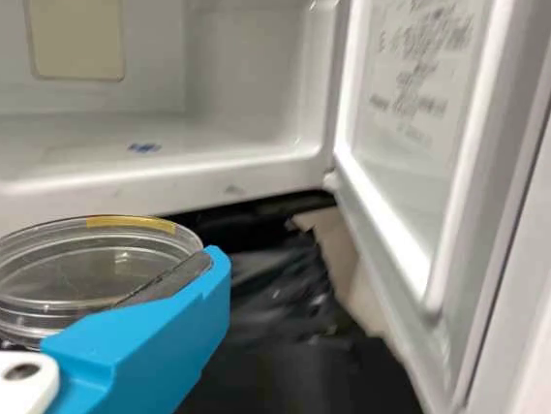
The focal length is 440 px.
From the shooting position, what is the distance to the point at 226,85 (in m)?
0.492

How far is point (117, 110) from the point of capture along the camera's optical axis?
1.780 ft

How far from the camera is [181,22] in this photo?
1.755ft

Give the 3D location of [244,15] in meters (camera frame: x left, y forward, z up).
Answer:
(0.032, 0.452, 0.196)

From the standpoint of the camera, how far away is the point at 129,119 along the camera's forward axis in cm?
49.3

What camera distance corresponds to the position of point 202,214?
0.364m

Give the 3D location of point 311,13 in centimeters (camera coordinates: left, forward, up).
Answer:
(-3.3, 41.0, 18.0)

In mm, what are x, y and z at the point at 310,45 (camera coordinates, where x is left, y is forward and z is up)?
(-33, 419, 154)

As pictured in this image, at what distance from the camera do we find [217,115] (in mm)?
508

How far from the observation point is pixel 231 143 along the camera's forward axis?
0.421m

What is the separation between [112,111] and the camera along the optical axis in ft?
1.749

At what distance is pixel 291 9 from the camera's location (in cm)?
41.9
